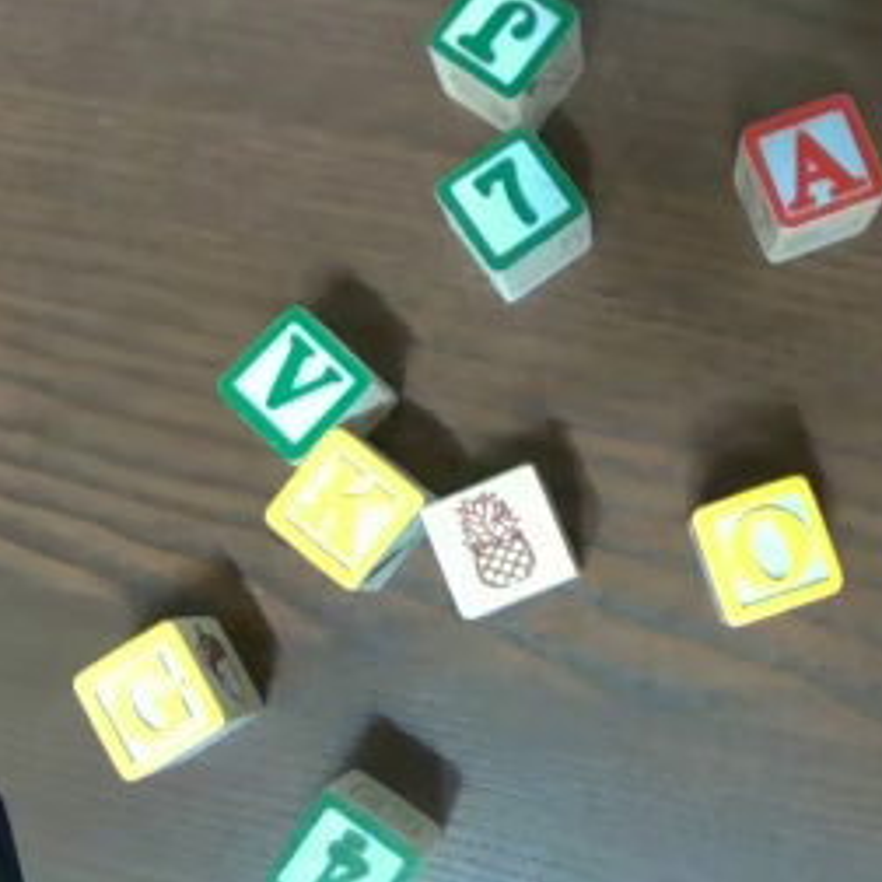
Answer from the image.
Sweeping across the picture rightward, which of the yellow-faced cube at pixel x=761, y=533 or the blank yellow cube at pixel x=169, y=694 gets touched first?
The blank yellow cube.
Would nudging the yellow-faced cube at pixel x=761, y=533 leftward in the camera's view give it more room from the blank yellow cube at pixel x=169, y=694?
No.
